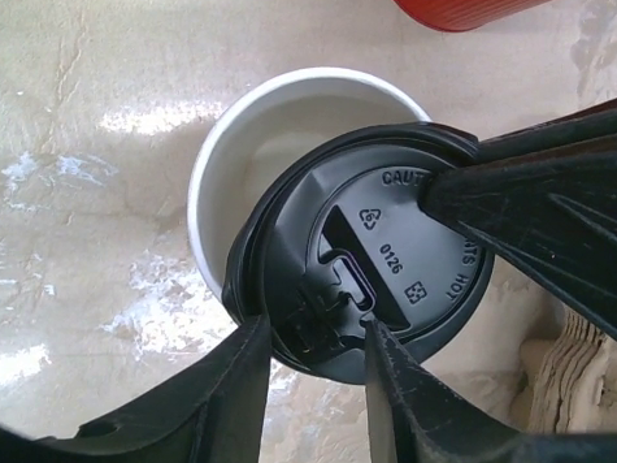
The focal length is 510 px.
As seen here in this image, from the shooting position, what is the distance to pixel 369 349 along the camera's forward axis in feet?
0.399

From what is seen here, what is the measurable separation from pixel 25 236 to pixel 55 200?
20mm

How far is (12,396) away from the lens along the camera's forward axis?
244 millimetres

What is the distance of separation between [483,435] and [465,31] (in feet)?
0.928

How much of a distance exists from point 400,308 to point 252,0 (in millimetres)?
177

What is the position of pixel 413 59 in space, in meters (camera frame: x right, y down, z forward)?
(0.061, -0.099, 0.289)

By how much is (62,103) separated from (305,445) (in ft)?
0.736

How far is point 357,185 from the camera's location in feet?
0.493

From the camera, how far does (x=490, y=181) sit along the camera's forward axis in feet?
0.456

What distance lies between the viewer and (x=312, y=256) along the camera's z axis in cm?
15.2

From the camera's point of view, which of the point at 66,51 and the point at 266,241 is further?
the point at 66,51

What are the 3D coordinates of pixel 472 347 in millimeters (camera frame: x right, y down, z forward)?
(111, 79, 333)

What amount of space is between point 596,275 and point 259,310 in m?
0.097

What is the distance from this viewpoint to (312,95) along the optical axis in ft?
0.542

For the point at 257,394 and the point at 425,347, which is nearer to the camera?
the point at 257,394

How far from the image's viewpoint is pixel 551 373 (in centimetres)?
29.5

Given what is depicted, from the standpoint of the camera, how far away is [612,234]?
12.7cm

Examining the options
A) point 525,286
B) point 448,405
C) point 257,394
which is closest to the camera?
point 448,405

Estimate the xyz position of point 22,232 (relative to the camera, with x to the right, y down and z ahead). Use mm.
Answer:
(-128, 0, 236)

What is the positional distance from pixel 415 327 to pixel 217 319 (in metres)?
0.135

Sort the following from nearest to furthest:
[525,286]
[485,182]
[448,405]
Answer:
1. [448,405]
2. [485,182]
3. [525,286]

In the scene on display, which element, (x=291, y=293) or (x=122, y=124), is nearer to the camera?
(x=291, y=293)

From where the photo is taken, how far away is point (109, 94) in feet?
0.788
